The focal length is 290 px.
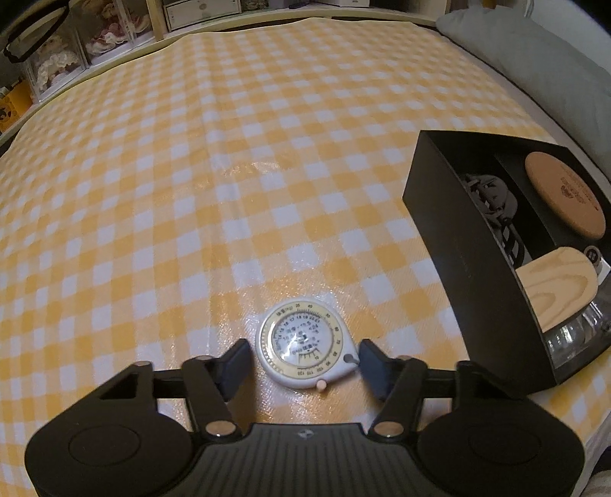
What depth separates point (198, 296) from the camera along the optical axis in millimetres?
181

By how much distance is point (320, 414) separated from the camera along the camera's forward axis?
0.478ft

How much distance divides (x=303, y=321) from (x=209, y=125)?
9.20 inches

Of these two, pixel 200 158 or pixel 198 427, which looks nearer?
pixel 198 427

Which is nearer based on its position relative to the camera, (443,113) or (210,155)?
(210,155)

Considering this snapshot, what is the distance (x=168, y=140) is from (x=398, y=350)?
291 millimetres

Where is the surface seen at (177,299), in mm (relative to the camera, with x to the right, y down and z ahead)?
(-86, 14, 179)

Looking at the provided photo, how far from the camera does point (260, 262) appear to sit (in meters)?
0.19

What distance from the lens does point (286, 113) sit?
10.62 inches

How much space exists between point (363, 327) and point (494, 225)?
10.9cm

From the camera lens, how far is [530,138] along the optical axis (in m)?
0.27

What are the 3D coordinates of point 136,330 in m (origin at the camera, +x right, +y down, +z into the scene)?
(-0.114, 0.035, 0.167)

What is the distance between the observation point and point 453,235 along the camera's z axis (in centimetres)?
15.9

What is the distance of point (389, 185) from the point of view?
8.85 inches

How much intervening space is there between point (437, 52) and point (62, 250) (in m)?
0.66

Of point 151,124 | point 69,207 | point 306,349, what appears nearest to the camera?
point 306,349

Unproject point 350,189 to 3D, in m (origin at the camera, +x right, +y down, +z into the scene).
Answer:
(0.037, -0.072, 0.223)

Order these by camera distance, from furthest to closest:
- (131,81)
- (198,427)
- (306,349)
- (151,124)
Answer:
(131,81) > (151,124) > (306,349) > (198,427)

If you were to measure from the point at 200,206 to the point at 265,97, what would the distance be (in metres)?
0.17

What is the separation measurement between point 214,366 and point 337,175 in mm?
184

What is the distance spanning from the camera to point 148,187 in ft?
0.74

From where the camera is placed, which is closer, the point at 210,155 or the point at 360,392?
the point at 360,392

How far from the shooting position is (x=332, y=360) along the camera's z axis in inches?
5.80
